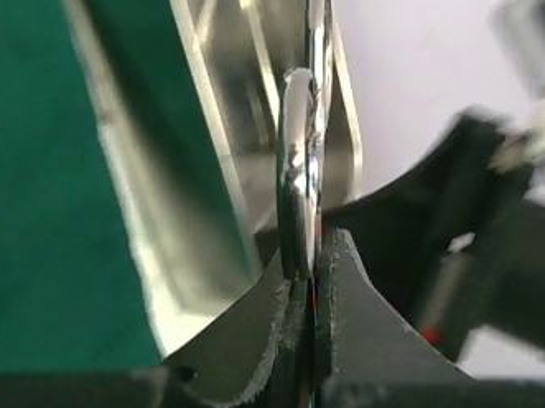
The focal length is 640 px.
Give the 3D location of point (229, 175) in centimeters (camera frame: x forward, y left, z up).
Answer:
(23.2, 1.5, 1.1)

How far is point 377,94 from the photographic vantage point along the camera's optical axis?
540mm

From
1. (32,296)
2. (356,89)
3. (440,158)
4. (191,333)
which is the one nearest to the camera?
(32,296)

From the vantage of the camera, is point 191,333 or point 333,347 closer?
point 333,347

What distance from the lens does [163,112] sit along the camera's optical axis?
23.0 cm

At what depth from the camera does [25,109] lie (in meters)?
0.198

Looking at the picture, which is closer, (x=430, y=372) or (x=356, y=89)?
(x=430, y=372)

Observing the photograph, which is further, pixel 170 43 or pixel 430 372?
pixel 170 43

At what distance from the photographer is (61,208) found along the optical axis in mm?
210

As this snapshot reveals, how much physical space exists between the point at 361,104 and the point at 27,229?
1.277 feet

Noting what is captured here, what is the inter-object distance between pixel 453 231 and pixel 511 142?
0.125 feet

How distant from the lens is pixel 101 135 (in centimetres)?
22.7

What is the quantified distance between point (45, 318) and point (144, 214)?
0.200ft

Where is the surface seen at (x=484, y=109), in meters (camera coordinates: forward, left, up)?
(0.515, -0.177, 0.078)

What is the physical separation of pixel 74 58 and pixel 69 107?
1.7 centimetres

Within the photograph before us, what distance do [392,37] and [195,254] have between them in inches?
12.92

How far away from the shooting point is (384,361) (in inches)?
3.08

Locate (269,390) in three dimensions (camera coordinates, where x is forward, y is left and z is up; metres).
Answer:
(0.068, 0.000, -0.019)

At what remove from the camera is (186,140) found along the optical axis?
23.2cm

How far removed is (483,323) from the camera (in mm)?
231

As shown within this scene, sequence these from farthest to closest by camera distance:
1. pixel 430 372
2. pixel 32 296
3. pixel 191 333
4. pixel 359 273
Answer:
pixel 191 333 > pixel 32 296 > pixel 359 273 > pixel 430 372

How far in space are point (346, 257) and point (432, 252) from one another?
111 mm

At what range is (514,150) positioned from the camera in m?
0.217
